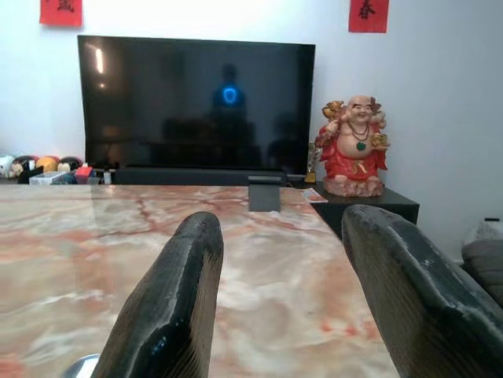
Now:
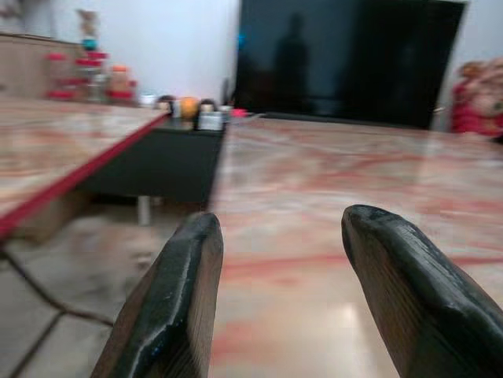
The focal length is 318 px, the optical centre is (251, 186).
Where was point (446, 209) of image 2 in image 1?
out of view
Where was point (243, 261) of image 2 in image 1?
out of view
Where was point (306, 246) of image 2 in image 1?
out of view
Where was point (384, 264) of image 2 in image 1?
on the gripper
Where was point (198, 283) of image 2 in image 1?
on the gripper
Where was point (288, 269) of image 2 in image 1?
out of view
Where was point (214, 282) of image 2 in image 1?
on the gripper
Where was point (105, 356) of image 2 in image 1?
on the gripper
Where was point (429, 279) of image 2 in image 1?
on the gripper
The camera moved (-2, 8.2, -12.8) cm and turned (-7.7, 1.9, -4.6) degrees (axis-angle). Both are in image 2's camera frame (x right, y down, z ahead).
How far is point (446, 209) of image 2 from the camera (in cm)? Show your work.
Same point in image 1: out of view, so can't triangulate
Depth by eye ≈ 40.4 cm
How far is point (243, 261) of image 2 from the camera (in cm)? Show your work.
Same point in image 1: out of view, so can't triangulate
Depth by eye ≈ 26.5 cm
